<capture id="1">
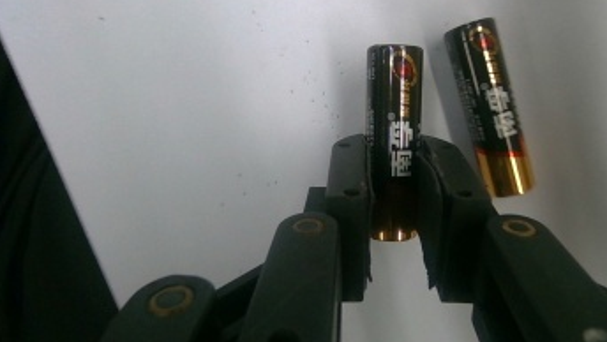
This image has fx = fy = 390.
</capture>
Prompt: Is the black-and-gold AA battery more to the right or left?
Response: right

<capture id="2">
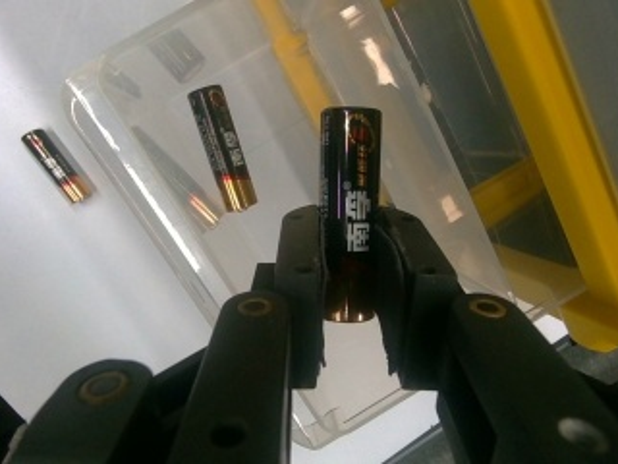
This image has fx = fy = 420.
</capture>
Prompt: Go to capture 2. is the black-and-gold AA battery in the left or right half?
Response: left

